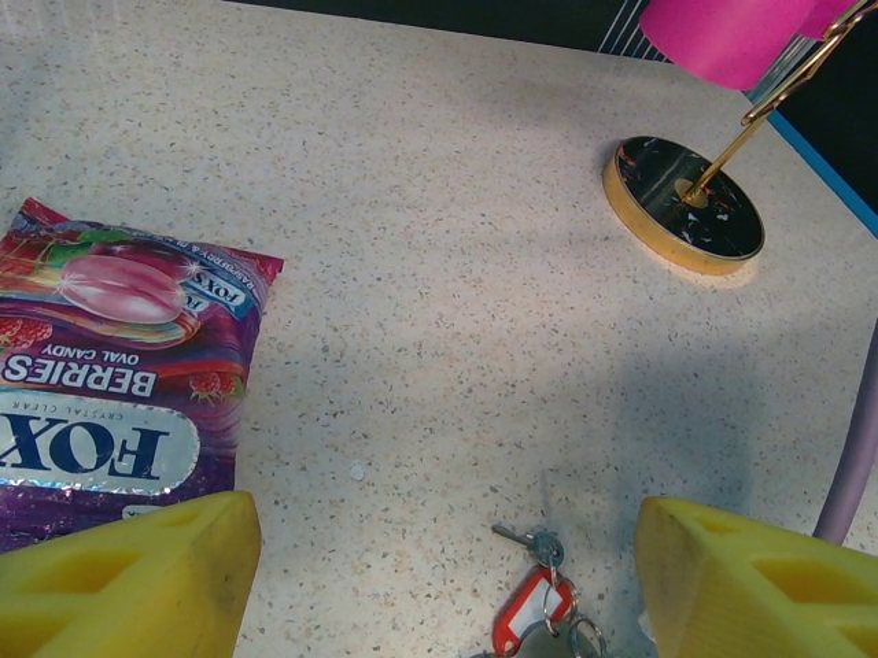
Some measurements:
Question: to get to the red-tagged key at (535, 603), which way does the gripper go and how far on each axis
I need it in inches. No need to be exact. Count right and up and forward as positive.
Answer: (2, -6, 4)

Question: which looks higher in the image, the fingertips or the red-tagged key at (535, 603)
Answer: The fingertips

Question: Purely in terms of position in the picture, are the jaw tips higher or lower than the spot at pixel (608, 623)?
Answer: Higher

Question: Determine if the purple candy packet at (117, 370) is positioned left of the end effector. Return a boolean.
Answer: True

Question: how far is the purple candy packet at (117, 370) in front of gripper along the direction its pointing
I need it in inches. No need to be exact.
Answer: 5

